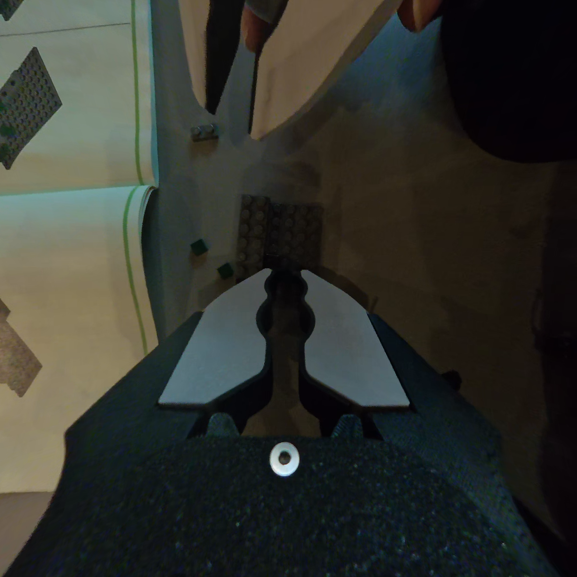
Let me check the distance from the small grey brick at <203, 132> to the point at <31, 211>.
Best guess: 107 millimeters.
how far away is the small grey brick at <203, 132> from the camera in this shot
151 millimeters.
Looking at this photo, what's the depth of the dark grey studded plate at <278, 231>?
It's 151 millimeters away.
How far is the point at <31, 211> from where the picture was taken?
139 millimeters.
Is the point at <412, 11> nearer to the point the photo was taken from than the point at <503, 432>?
yep
